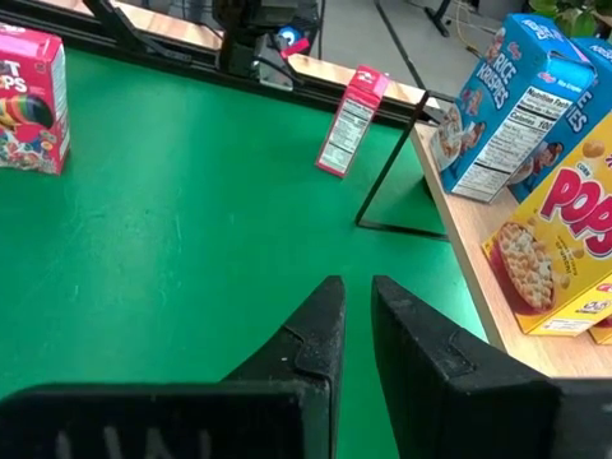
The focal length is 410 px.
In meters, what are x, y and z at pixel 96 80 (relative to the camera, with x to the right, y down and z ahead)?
(-0.266, -0.189, 0.538)

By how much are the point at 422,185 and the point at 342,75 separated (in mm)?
298

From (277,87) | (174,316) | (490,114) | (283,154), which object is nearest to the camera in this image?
(490,114)

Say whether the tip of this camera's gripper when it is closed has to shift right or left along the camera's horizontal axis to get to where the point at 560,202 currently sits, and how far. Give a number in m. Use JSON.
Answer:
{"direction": "right", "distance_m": 0.133}

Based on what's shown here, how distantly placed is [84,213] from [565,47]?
16.14 inches

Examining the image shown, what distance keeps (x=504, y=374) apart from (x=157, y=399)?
47 millimetres

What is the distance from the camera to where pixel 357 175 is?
0.570 m

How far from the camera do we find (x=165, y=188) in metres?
0.446

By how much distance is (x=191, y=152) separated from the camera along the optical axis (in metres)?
0.498

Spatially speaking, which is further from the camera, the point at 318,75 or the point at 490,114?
the point at 318,75

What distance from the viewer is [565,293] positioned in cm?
22.8

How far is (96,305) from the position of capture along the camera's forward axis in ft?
1.103

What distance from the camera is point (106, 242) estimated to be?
378mm

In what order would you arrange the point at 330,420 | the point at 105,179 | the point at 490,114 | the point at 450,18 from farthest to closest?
the point at 450,18 > the point at 105,179 > the point at 490,114 > the point at 330,420

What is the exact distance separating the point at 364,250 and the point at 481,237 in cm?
18.2

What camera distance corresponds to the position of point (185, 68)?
1.974ft

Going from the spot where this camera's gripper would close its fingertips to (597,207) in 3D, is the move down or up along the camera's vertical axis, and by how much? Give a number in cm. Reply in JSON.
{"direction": "up", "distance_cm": 3.0}

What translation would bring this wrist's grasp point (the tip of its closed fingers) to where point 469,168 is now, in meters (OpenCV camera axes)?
(0.107, -0.064, 0.197)

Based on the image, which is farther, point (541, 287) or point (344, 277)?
point (344, 277)

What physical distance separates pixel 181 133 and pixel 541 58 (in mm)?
400

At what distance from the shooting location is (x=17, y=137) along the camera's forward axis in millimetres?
379

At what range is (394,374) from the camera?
8.2cm

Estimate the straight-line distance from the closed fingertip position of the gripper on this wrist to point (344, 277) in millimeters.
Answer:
331

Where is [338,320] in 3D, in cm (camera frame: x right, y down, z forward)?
(0.6, 1.8, 8.0)

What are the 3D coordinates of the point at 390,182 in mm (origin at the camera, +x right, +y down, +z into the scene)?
(121, -66, 584)

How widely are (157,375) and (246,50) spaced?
46.1 centimetres

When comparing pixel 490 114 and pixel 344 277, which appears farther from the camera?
pixel 344 277
